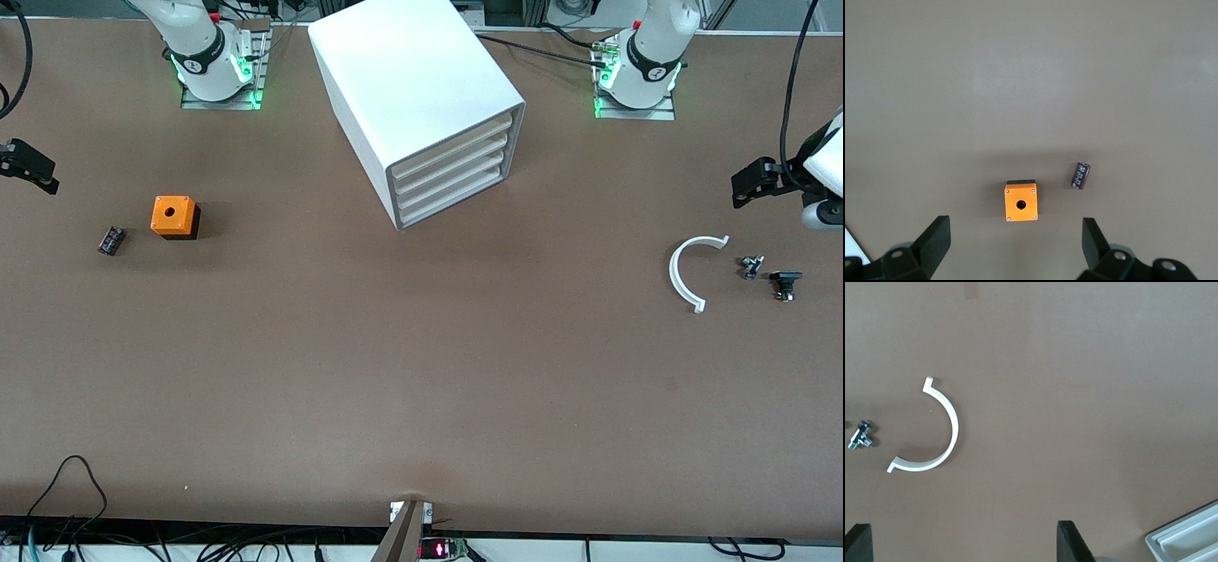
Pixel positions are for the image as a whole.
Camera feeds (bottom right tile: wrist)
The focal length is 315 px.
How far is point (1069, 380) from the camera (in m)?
0.556
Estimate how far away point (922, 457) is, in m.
0.596
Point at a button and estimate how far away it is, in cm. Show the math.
Position in the image: (860, 434)
Opposite edges: (860, 422), (860, 445)
Span in pixels = 445 - 422 = 23 px
Actual span ≈ 4.4 cm
Distance from the camera = focal length · actual span / span in pixels = 315 · 4.4 / 23 = 60.3 cm
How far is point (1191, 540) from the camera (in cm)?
57.2
